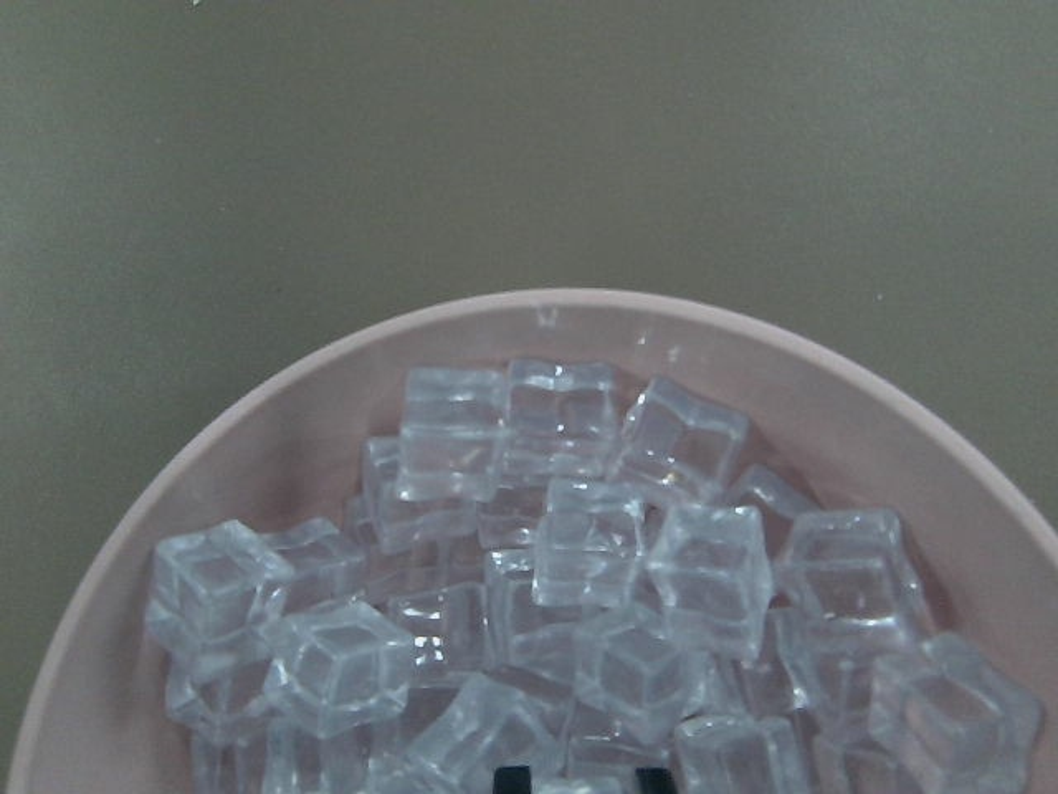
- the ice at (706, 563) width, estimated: 1.0 inches
